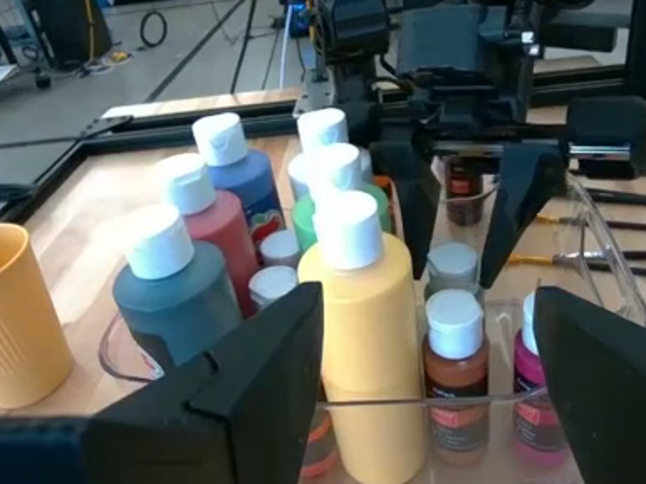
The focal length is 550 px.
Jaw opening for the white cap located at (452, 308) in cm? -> 2.5
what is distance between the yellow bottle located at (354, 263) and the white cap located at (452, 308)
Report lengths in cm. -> 6.2
